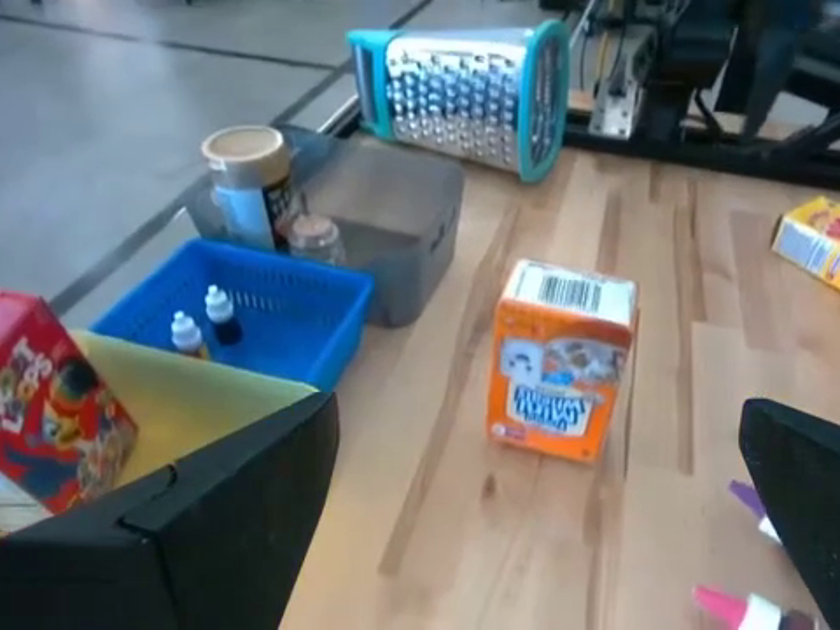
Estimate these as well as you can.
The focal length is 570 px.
If the red snack box at pixel (28, 426) were picked up and set down at the small orange snack box at pixel (566, 314), it would have traveled across the image to the right.
Considering only the image's vertical axis, the way the small orange snack box at pixel (566, 314) lies from the red snack box at pixel (28, 426) is up.
